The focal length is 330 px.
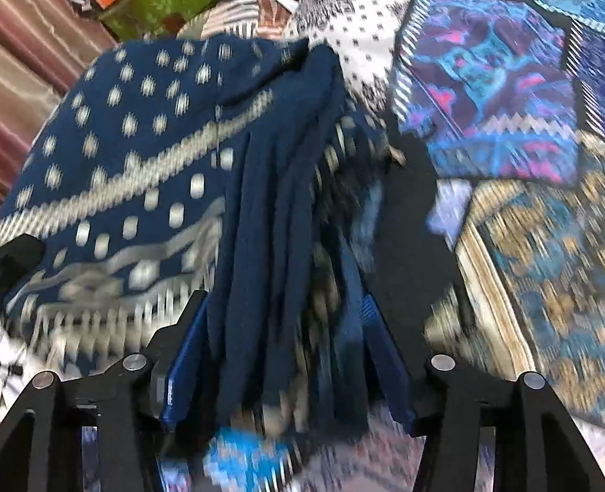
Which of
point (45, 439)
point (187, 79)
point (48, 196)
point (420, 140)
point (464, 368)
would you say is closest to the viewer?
point (45, 439)

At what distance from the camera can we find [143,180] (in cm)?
14.5

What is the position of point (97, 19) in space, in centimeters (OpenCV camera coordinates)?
(-91.0, -99.9, 97.4)

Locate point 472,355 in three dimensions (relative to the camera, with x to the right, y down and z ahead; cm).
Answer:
(9.1, 5.9, 15.0)

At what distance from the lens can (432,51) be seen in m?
0.249

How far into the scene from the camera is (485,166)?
184 millimetres

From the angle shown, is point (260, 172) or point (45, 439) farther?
point (260, 172)

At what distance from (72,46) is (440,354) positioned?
5.689ft

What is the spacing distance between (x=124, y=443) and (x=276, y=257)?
0.071m

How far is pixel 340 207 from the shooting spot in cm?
15.1

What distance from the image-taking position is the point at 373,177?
0.617 ft

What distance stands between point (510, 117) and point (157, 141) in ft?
0.727

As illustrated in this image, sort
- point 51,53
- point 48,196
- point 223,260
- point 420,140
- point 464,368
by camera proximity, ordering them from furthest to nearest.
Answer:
point 51,53 → point 420,140 → point 48,196 → point 223,260 → point 464,368

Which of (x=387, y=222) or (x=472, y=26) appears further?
(x=472, y=26)

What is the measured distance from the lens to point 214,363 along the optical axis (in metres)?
0.091

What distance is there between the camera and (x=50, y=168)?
13.8cm

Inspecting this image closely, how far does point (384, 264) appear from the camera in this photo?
6.69 inches

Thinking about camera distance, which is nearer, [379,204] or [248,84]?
[248,84]

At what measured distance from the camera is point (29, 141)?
1034 mm

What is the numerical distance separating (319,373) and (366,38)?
308mm

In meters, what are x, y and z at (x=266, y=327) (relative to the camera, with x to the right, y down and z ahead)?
(-0.010, 0.025, 0.096)

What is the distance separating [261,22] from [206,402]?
0.790m

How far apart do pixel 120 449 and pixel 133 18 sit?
1.483 m
